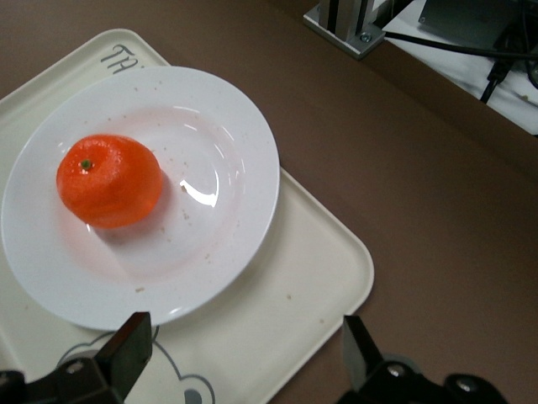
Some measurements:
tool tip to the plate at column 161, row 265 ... 13.0 centimeters
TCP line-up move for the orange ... left by 10.4 centimeters, then up by 7.1 centimeters
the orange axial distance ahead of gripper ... 7.7 centimeters
